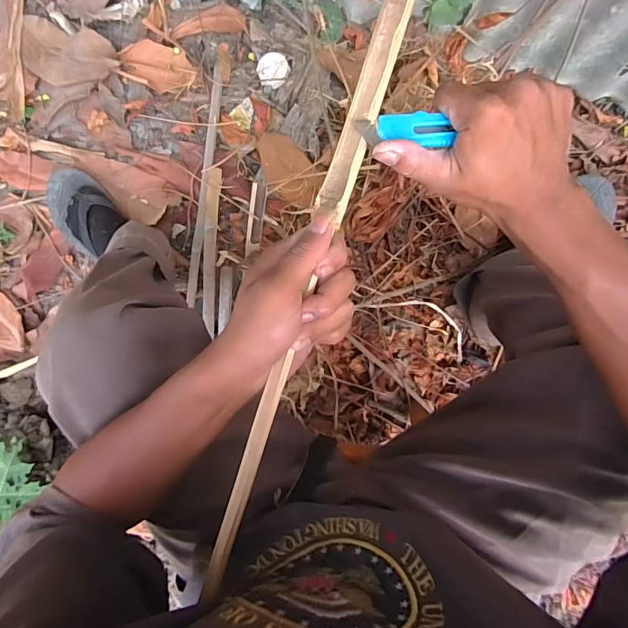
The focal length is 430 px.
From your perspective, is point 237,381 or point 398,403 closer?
point 237,381

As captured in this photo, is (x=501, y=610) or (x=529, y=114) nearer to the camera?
(x=529, y=114)

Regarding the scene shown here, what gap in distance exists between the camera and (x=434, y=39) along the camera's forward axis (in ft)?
2.356

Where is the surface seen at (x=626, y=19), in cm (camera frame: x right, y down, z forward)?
(43.5, -41.4, 60.7)

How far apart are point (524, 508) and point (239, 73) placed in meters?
0.773

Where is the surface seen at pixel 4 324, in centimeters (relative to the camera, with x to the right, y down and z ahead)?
(-58.8, 1.8, 77.6)

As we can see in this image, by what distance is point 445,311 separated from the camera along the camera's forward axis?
0.783 meters

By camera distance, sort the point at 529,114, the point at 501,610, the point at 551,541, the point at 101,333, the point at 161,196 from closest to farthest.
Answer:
the point at 529,114, the point at 501,610, the point at 101,333, the point at 551,541, the point at 161,196

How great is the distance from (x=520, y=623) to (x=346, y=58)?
78.9 cm

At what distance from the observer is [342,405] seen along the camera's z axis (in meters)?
0.778

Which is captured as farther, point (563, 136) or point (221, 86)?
point (221, 86)

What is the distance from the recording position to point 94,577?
299mm

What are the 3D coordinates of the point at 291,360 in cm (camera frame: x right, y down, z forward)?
(-1.6, 3.0, 29.4)

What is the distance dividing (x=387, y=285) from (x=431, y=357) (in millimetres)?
154

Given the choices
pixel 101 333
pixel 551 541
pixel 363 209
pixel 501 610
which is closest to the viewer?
pixel 501 610

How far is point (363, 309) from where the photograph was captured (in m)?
0.759

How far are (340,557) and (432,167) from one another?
33.8 cm

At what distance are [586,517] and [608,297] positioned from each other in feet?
0.670

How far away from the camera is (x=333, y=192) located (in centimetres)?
27.4

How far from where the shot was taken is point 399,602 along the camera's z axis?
342mm

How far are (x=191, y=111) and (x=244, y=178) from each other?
0.528 feet

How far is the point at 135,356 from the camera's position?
0.377 m

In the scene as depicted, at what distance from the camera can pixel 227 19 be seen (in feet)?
2.350
